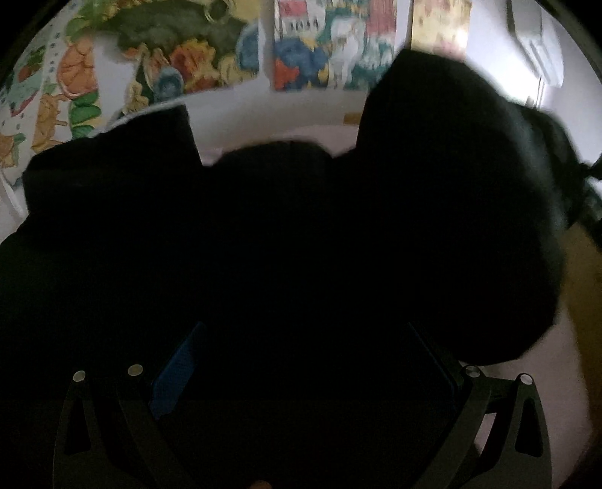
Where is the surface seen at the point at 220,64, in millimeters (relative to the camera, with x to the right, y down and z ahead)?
(-119, -279, 236)

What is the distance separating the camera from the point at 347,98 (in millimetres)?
348

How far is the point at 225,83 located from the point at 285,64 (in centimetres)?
10.1

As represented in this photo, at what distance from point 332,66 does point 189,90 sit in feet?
0.789

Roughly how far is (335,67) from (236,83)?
0.174 meters

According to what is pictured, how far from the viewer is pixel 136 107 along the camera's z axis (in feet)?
0.718

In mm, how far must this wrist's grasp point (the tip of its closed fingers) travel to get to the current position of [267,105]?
331

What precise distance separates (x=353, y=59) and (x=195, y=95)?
11.10 inches

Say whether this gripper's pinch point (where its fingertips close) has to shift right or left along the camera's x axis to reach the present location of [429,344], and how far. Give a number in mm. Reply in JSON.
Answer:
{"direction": "right", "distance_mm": 62}

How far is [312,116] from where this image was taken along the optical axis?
13.87 inches

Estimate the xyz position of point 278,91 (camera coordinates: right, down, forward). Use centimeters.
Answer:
(-3.6, -26.2, 30.2)

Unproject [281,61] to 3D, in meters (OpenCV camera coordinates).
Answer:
(-0.031, -0.302, 0.267)

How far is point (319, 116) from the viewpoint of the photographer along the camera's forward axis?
356 millimetres

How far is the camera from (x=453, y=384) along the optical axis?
0.067 metres

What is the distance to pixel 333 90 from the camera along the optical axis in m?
0.330

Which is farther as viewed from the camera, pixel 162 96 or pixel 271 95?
pixel 271 95

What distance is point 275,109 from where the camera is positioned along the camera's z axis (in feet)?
1.054

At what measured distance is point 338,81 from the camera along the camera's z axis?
32.1 cm

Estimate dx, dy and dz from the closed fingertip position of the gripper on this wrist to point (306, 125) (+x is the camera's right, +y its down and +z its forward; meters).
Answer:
(0.010, -0.261, 0.229)

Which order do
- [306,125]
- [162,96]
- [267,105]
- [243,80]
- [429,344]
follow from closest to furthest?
[429,344] → [162,96] → [243,80] → [267,105] → [306,125]

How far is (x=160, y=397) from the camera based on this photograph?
0.067m

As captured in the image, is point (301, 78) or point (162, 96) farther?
point (301, 78)

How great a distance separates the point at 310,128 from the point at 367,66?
9.07 inches

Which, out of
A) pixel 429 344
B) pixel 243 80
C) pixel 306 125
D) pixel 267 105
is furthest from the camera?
pixel 306 125

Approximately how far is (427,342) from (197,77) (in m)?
0.396

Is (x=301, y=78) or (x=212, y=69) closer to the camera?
(x=212, y=69)
